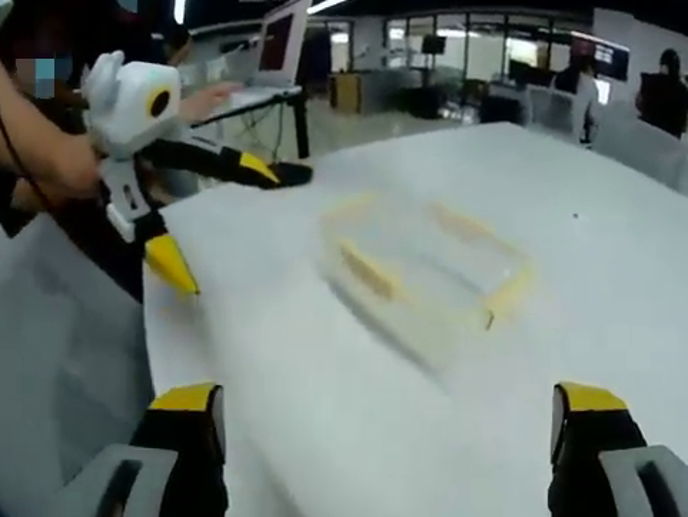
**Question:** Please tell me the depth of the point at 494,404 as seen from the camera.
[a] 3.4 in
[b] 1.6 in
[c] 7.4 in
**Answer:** c

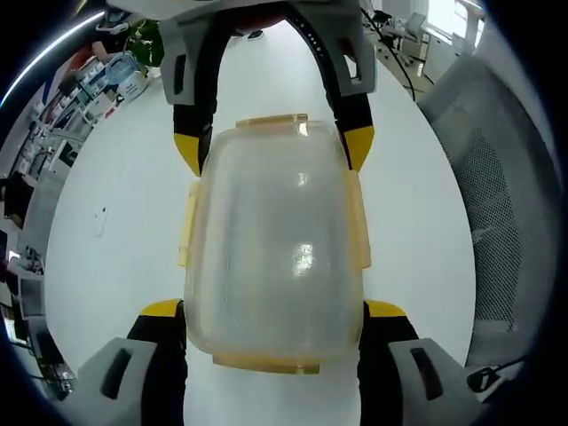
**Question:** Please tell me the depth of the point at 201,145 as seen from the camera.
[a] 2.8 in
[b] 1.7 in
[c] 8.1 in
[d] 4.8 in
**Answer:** d

